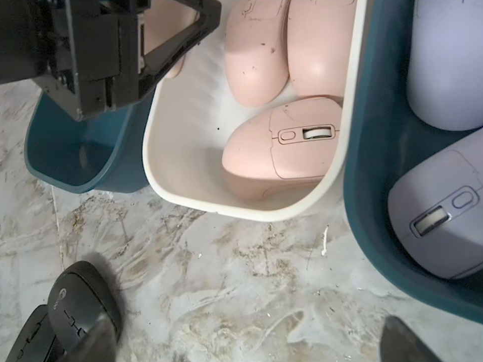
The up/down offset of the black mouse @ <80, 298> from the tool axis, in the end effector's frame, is 17 cm down.
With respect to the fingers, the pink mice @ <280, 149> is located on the right.
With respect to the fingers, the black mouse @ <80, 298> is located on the left.
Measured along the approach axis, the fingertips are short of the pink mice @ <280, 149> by 15 cm.
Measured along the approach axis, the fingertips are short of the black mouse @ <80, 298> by 16 cm.
